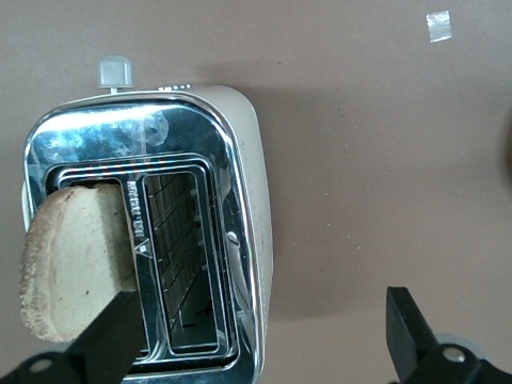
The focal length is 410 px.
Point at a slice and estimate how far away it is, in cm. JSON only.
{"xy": [77, 262], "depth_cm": 26.1}
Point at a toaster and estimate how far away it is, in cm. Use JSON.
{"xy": [180, 148], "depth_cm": 27.6}
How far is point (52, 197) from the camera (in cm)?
25.8
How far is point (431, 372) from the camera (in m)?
0.10
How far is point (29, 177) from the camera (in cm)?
28.2
